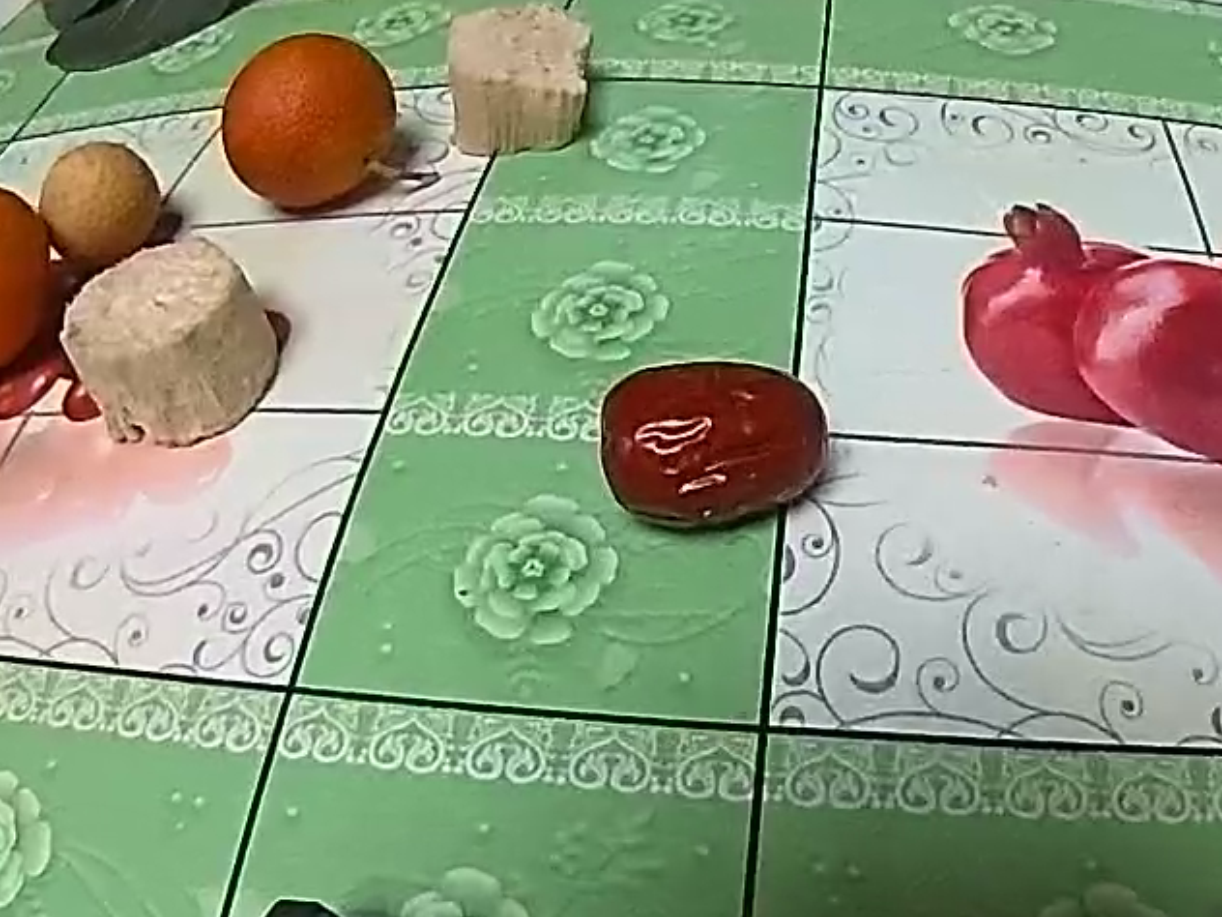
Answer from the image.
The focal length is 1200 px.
Prompt: Looking at the glossy red date, how wide is it?
Response: 2.8 centimetres.

Prompt: At what distance from the camera does the glossy red date appear?
1) 14.1 centimetres
2) 54.9 centimetres
3) 27.8 centimetres
Response: 1) 14.1 centimetres

